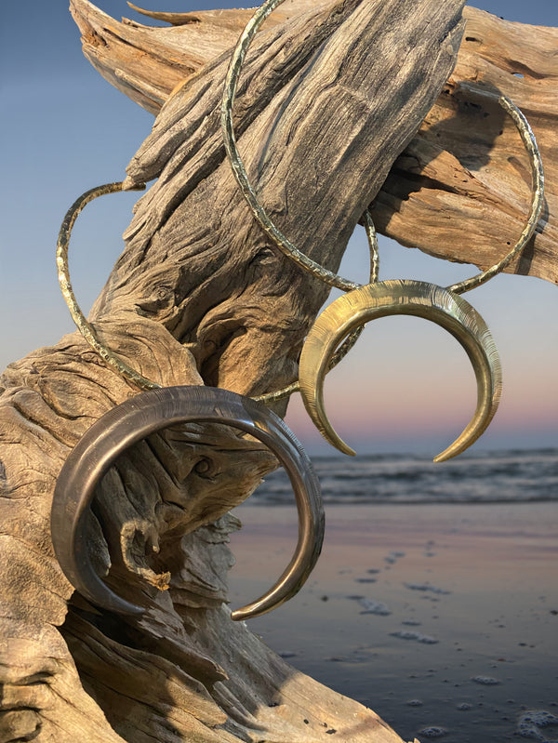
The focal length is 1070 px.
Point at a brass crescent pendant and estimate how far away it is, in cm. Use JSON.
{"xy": [157, 419], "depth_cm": 40.5}
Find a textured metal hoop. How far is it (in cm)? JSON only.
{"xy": [112, 354], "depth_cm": 44.1}
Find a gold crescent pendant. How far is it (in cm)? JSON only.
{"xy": [401, 304], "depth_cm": 42.2}
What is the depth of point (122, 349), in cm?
45.3
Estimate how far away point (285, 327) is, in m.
0.479
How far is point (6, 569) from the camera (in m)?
0.400
